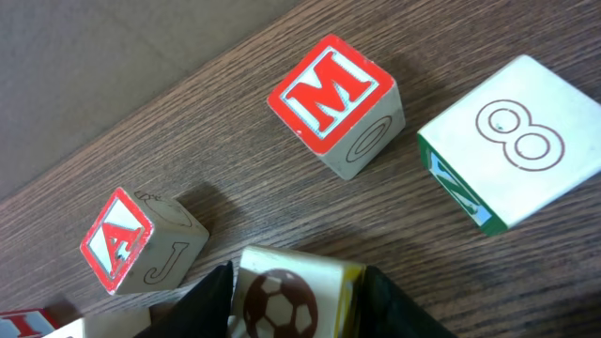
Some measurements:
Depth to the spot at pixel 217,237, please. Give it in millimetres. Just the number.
129
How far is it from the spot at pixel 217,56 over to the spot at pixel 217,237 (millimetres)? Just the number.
94
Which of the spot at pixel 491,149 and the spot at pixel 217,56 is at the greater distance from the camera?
spot at pixel 217,56
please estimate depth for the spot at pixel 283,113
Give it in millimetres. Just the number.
95
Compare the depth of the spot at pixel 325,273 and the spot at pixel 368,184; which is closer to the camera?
spot at pixel 325,273
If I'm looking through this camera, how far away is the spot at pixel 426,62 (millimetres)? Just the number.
113
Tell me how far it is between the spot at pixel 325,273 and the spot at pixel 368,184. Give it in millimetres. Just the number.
41
